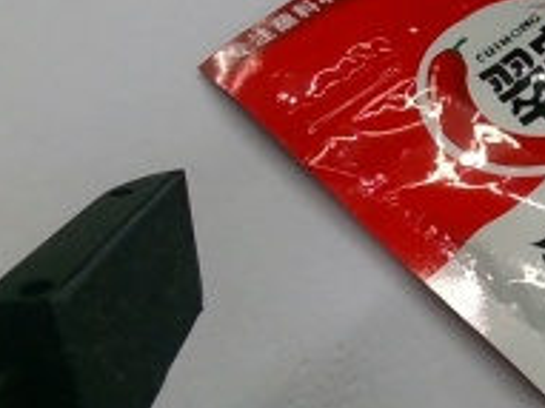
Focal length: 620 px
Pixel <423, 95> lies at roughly 18 centimeters from the camera.
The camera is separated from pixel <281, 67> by 20 centimeters.
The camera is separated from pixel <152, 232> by 9 centimeters.
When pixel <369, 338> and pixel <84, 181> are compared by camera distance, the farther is pixel <84, 181>.
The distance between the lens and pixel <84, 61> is 21 centimeters.
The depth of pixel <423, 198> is 17 centimeters.
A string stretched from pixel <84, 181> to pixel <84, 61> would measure 5 centimeters.
